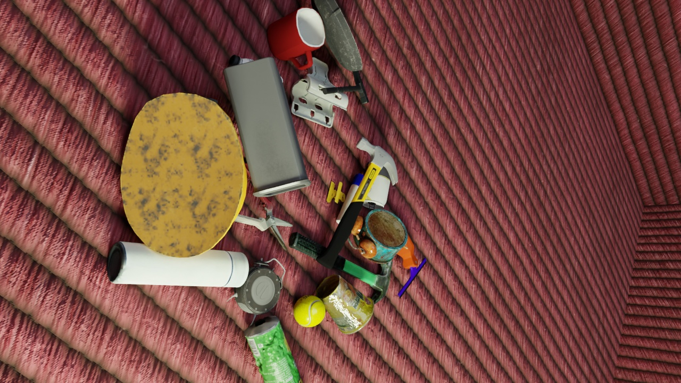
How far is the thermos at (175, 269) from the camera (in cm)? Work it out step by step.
Opposite edges: (107, 262), (249, 269)
Physical size across the line of sight ≈ 24.2 cm
Size in pixels = √((249 − 107)² + (269 − 262)²) = 142 px
Focal length ≈ 490 px
Distance = focal length × physical size ÷ size in pixels = 490 × 24.2 ÷ 142 = 83.5 cm
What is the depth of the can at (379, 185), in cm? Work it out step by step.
Opposite edges: (386, 169), (367, 208)
Physical size across the line of sight ≈ 10.7 cm
Size in pixels = √((386 − 367)² + (208 − 169)²) = 43 px
Distance = focal length × physical size ÷ size in pixels = 490 × 10.7 ÷ 43 = 121.9 cm
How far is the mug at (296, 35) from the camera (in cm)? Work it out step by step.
Opposite edges: (301, 8), (301, 70)
Physical size across the line of sight ≈ 13.2 cm
Size in pixels = 70 − 8 = 62 px
Distance = focal length × physical size ÷ size in pixels = 490 × 13.2 ÷ 62 = 104.3 cm
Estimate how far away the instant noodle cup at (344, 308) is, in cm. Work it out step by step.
Opposite edges: (329, 276), (363, 327)
Physical size across the line of sight ≈ 13.5 cm
Size in pixels = √((363 − 329)² + (327 − 276)²) = 61 px
Distance = focal length × physical size ÷ size in pixels = 490 × 13.5 ÷ 61 = 108.4 cm
